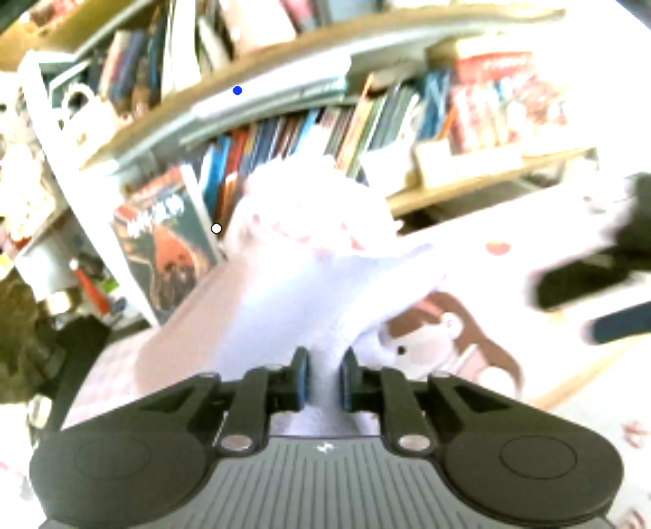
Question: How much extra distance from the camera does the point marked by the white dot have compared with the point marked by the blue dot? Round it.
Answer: 16 centimeters

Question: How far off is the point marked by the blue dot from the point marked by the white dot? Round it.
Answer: 23 centimeters

